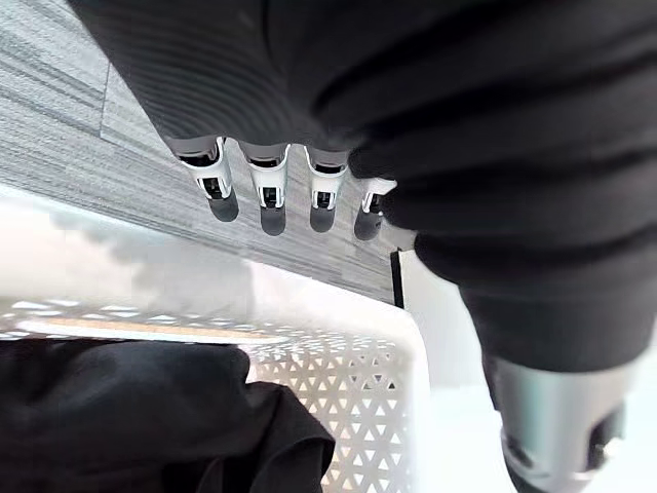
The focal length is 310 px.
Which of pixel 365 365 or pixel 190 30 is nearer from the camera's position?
pixel 190 30

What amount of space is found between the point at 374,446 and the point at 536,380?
0.582ft

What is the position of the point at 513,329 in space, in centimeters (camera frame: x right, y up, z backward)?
(3.9, -1.6, -6.8)

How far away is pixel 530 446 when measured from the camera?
0.089 meters

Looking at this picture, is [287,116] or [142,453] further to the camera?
[142,453]

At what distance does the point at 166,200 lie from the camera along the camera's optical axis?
67.2cm

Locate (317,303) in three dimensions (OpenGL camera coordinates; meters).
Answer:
(-0.008, -0.020, -0.132)

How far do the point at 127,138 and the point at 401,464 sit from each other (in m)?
0.729

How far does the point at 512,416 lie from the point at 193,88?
0.117 meters

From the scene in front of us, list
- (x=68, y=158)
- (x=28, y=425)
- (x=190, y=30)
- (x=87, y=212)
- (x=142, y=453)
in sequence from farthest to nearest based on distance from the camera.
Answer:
(x=68, y=158), (x=142, y=453), (x=28, y=425), (x=87, y=212), (x=190, y=30)

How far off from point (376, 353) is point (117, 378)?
0.468ft

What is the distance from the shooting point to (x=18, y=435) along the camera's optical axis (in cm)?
9.4

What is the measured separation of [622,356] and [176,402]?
0.138 meters

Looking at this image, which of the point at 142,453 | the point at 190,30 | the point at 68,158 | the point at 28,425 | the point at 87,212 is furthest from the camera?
the point at 68,158

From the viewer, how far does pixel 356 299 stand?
15.7cm

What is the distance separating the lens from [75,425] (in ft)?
0.335

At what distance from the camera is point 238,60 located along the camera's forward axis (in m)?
0.061

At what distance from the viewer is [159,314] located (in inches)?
3.47

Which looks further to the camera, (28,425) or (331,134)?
(28,425)

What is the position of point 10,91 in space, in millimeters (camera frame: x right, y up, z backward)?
(-535, 268, -498)

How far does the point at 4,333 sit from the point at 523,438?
157 mm

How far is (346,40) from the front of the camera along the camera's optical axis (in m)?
0.049

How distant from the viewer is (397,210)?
0.068 metres
